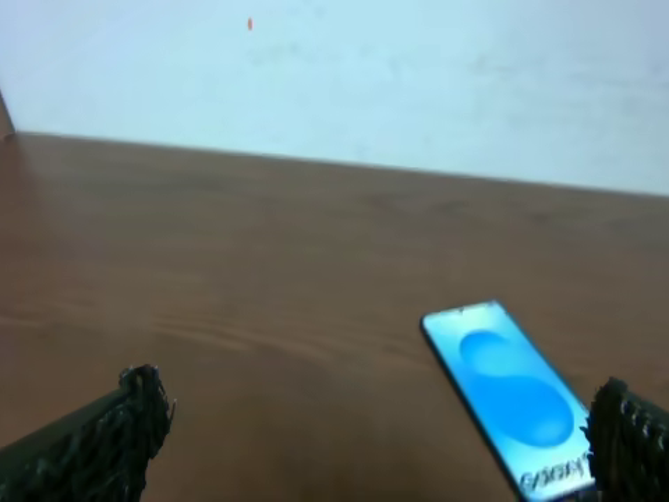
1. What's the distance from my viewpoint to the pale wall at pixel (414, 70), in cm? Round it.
Its depth is about 54 cm.
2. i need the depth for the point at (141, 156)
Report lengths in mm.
Looks like 615 mm.
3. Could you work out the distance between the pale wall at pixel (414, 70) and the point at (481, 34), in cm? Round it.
About 9 cm, straight-line.
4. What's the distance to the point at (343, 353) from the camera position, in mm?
335 mm from the camera.
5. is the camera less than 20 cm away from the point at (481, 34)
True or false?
false
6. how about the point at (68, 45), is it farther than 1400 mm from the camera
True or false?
false
